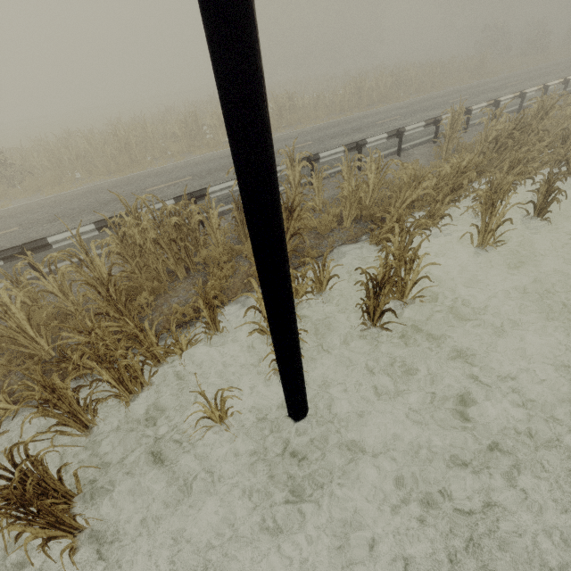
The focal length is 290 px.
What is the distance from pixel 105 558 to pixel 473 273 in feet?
25.7

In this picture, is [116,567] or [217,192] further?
[217,192]

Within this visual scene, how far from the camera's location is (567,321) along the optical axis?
16.9ft

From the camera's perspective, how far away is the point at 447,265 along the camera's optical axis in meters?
6.81

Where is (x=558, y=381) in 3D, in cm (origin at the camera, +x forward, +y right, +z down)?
(430, 411, 144)

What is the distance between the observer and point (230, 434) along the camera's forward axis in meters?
4.14

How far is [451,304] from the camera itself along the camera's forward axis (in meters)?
5.77

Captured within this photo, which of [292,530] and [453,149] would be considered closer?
[292,530]

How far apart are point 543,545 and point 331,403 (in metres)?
2.57

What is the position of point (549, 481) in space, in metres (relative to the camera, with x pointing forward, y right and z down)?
(3.36, 3.10, 2.30)

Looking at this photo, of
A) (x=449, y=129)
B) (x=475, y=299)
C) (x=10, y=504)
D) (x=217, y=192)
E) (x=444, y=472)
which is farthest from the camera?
(x=449, y=129)

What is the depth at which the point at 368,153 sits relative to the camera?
11250 millimetres

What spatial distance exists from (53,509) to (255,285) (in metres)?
3.21

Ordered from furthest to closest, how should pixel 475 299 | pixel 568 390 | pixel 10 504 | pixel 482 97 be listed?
pixel 482 97 → pixel 475 299 → pixel 568 390 → pixel 10 504

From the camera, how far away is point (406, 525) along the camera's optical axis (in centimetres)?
318

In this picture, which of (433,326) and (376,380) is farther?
(433,326)

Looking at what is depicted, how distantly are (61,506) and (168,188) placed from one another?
9.87 meters

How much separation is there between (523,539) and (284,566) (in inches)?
99.5

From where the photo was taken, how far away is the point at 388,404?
426 cm

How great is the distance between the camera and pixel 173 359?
5230 mm

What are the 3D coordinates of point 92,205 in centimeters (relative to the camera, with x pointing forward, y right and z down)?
(1005, -680, -281)

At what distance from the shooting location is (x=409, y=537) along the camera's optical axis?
10.2 ft
